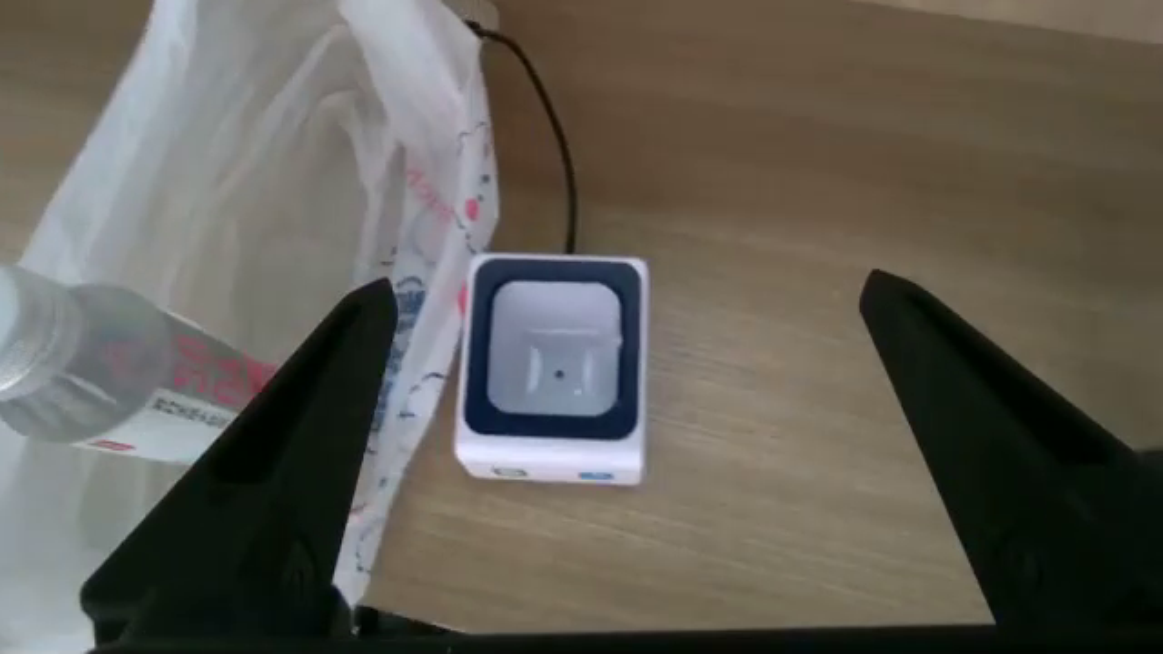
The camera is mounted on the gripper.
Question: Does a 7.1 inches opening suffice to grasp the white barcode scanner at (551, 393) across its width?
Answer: Yes.

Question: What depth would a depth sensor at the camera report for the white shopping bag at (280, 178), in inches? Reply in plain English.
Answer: Estimated at 15.2 inches.

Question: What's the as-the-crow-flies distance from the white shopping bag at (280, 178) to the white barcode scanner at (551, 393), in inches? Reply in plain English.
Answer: Estimated: 9.2 inches.

